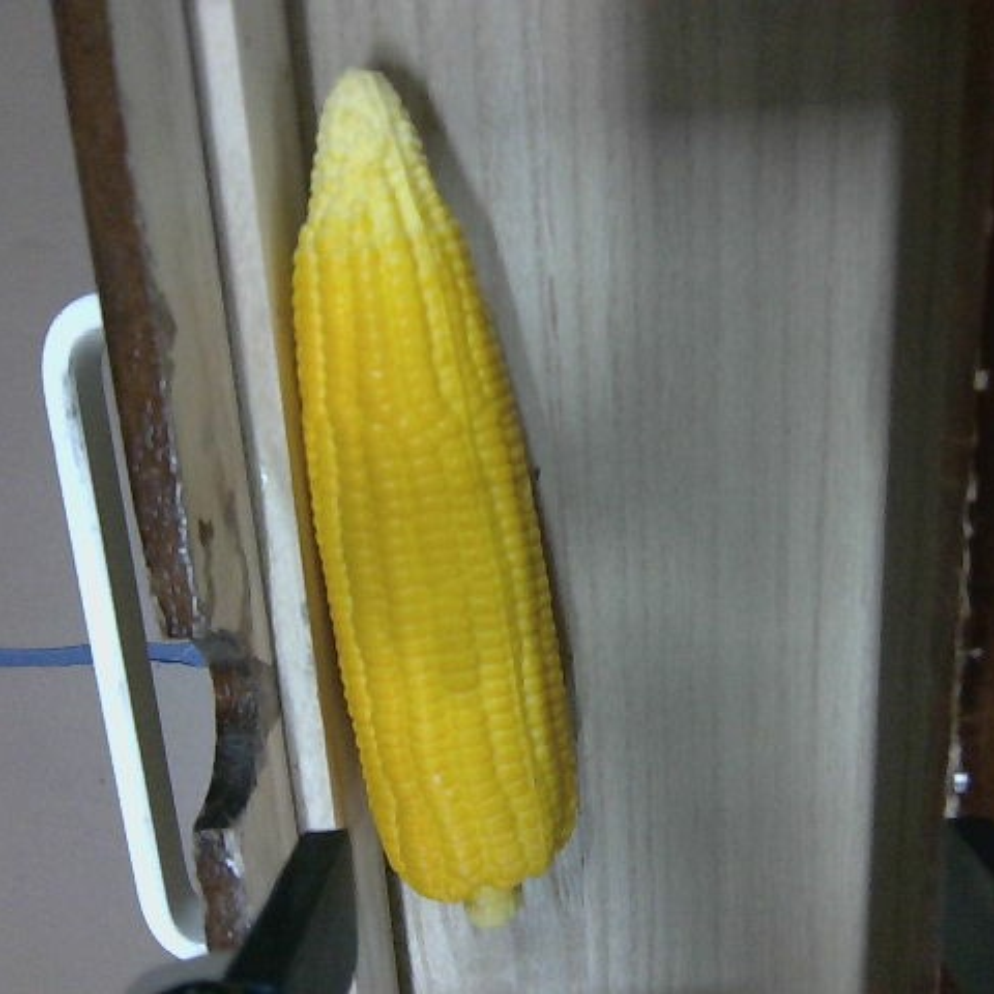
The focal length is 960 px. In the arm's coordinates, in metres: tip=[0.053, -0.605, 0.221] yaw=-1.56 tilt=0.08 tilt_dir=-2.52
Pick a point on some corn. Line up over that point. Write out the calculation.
Corn: pixel (427, 533)
Spot straight below the gripper: (610, 713)
Gap right in the image ≈ -0.035 m
Gap up in the image ≈ 0.049 m
Image right, in the arm's axes = (cos(yaw), sin(yaw)) = (cos(-1.56), sin(-1.56)) = (0.011, -1.000)
Image up, in the arm's axes = (-sin(yaw), cos(yaw)) = (1.000, 0.011)
Move = gap right * image right + gap up * image up = -0.035 * (0.011, -1.000) + 0.049 * (1.000, 0.011) = (0.049, 0.036) m
New position = tip + move = (0.053, -0.605) + (0.049, 0.036) = (0.102, -0.569) m
Length of the move = sqrt(0.049^2 + 0.036^2) = 0.061 m
Already lined up (within 0.02 m)? 0.061 >= 0.02, so no
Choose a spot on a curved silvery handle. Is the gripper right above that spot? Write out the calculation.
Curved silvery handle: pixel (73, 351)
Spot straight below the gripper: (610, 713)
Gap right in the image ≈ -0.114 m
Gap up in the image ≈ 0.083 m
Image right, in the arm's axes = (cos(yaw), sin(yaw)) = (cos(-1.56), sin(-1.56)) = (0.011, -1.000)
Image up, in the arm's axes = (-sin(yaw), cos(yaw)) = (1.000, 0.011)
Move = gap right * image right + gap up * image up = -0.114 * (0.011, -1.000) + 0.083 * (1.000, 0.011) = (0.082, 0.115) m
New position = tip + move = (0.053, -0.605) + (0.082, 0.115) = (0.135, -0.490) m
Length of the move = sqrt(0.082^2 + 0.115^2) = 0.141 m
Lined up (within 0.02 m)? 0.141 >= 0.02, so no
